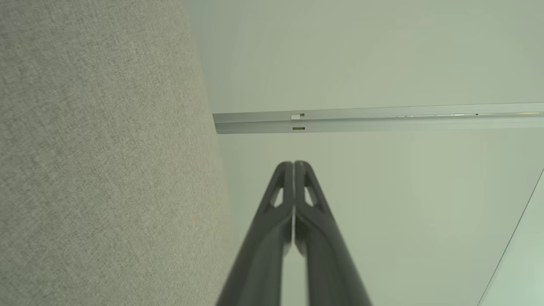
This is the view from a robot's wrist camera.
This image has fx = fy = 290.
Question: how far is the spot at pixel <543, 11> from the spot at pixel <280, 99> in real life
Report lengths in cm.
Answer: 64

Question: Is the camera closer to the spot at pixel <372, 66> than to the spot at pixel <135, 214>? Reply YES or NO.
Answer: NO

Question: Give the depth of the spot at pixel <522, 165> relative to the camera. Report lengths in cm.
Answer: 79

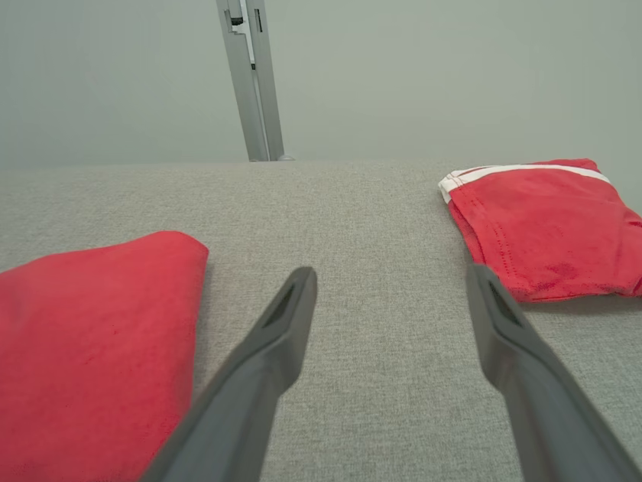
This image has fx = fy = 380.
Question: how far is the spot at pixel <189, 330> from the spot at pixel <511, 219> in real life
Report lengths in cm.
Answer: 22

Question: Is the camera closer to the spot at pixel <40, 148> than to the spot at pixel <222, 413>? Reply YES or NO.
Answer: NO

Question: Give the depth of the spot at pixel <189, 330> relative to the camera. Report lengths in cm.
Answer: 21

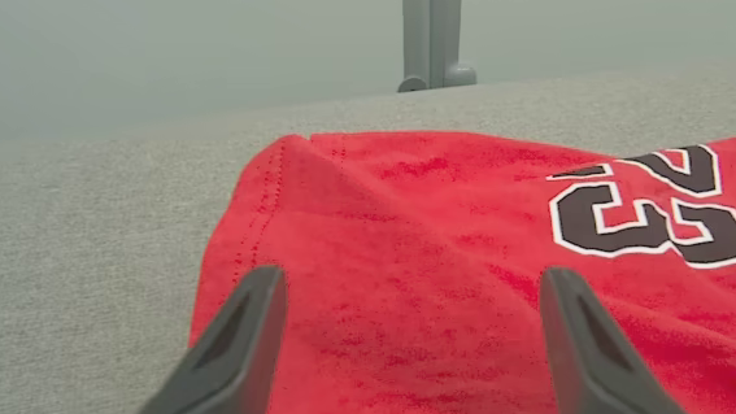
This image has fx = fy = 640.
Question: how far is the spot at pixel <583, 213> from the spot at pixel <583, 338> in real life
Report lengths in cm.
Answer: 18

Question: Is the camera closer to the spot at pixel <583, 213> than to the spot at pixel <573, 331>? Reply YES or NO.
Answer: NO

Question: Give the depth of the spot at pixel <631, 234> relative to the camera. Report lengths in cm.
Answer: 24

